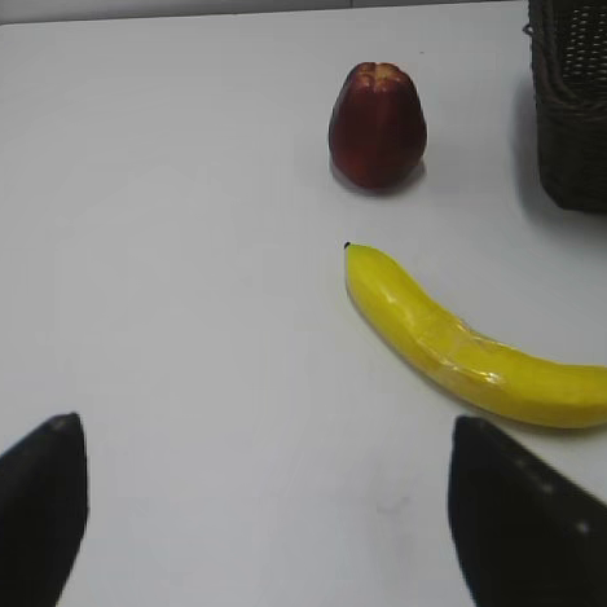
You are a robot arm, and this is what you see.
Going straight from the banana at (478, 356) to the black basket at (602, 111) covers 0.174 metres.
Measured across, the apple comes to 0.072 metres.
The photo places the apple at a depth of 0.460 metres.
The black basket has a depth from the camera of 0.395 metres.
